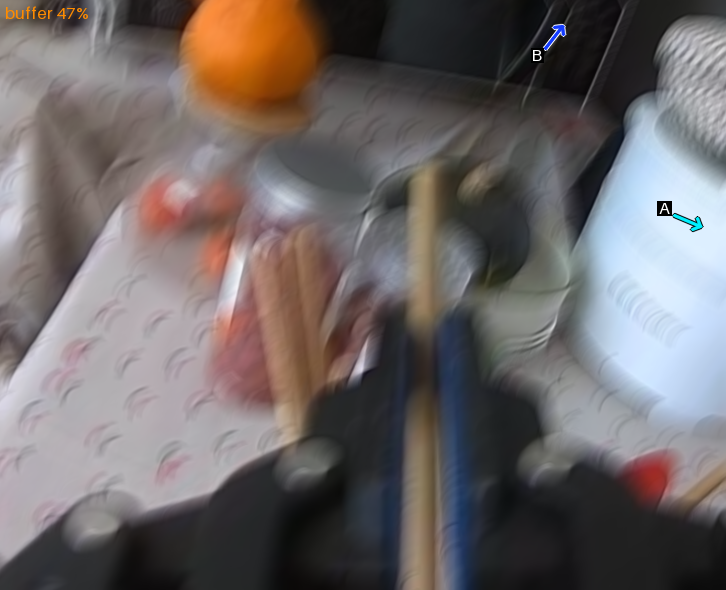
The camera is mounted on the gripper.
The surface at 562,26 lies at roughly 54.3 cm from the camera.
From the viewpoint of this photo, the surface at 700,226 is 39.1 cm away.
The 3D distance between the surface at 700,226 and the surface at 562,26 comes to 25.2 cm.
